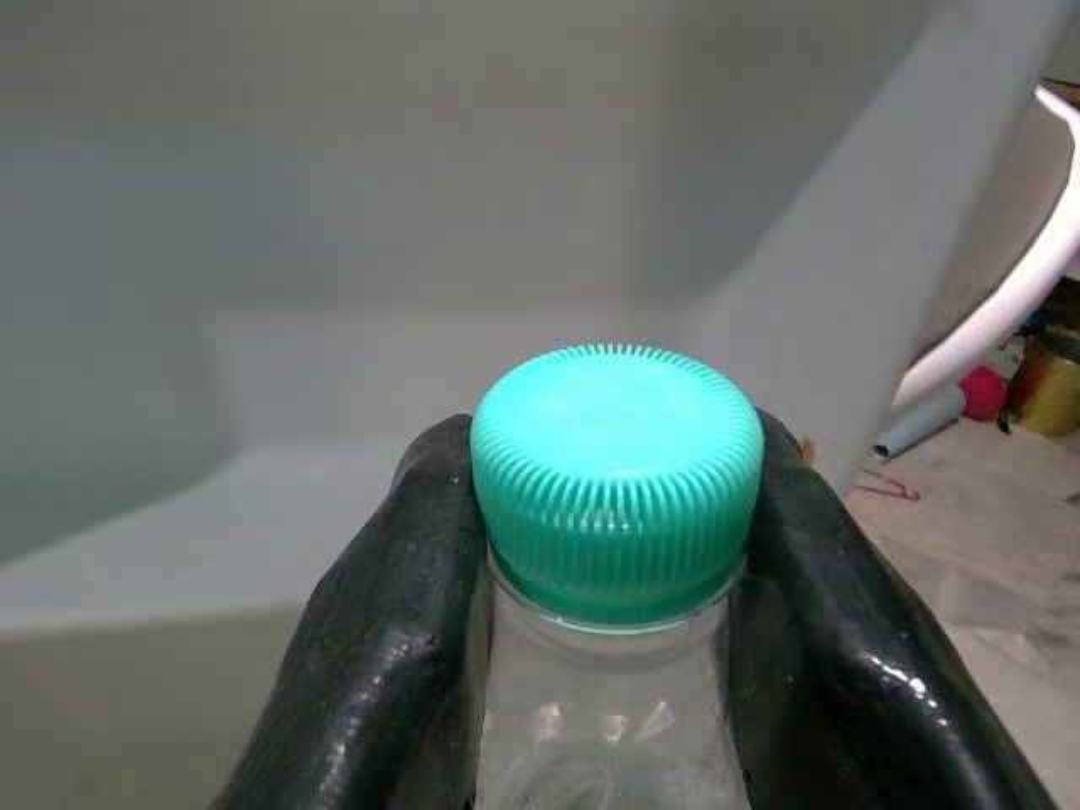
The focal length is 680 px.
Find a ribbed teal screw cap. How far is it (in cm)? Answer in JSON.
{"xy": [616, 454], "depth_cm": 6.6}
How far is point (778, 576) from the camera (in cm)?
6.3
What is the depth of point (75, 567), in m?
0.234
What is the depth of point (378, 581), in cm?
6.1
